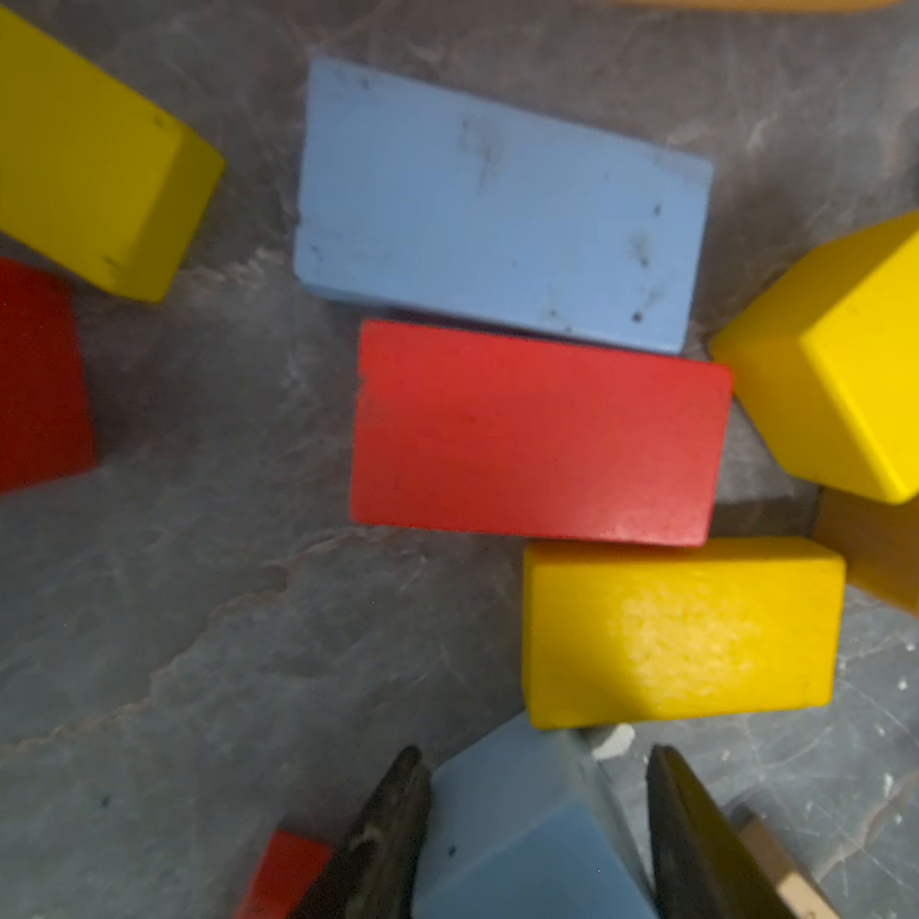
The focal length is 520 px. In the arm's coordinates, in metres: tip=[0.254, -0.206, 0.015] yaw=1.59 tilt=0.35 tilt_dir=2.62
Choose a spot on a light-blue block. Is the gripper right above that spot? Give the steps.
Light-blue block: pixel (522, 828)
Spot straight below the gripper: (537, 754)
Error right in the image ≈ -0.006 m
Error up in the image ≈ 0.003 m
Image right, in the arm's axes = (cos(yaw), sin(yaw)) = (cos(1.59), sin(1.59)) = (-0.019, 1.000)
Image up, in the arm's axes = (-sin(yaw), cos(yaw)) = (-1.000, -0.019)
Move = error right × image right + error up × image up = -0.006 × (-0.019, 1.000) + 0.003 × (-1.000, -0.019) = (-0.003, -0.006) m
New position = tip + move = (0.254, -0.206) + (-0.003, -0.006) = (0.251, -0.212) m
Distance to move = √((-0.003)² + (-0.006)²) = 0.007 m
Lined up (within 0.02 m)? 0.007 < 0.02, so yes
